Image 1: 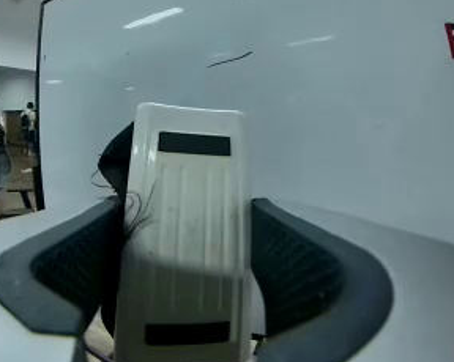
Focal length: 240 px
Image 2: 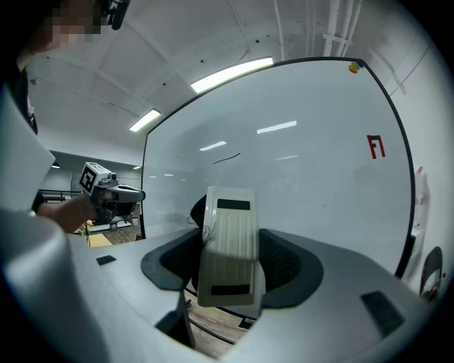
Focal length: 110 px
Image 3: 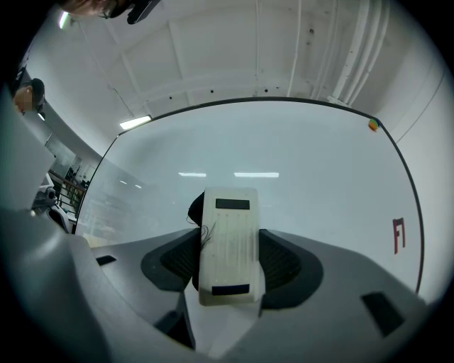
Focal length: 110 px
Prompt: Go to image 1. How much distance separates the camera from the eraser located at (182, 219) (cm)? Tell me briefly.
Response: 9.9 centimetres, roughly.

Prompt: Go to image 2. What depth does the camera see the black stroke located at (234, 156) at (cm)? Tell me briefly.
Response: Estimated at 29.7 centimetres.

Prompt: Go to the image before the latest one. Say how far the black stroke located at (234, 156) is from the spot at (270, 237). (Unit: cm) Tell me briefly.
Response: About 24.8 centimetres.

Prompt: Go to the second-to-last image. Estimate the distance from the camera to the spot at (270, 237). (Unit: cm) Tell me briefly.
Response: Somewhere near 7.4 centimetres.

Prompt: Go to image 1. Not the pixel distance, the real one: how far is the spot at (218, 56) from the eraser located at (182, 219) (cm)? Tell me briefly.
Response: 37.9 centimetres

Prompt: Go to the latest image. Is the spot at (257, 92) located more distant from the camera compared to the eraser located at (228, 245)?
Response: yep

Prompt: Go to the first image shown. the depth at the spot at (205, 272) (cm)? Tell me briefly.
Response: Approximately 10.3 centimetres.

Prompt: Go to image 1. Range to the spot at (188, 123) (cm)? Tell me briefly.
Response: About 9.7 centimetres.

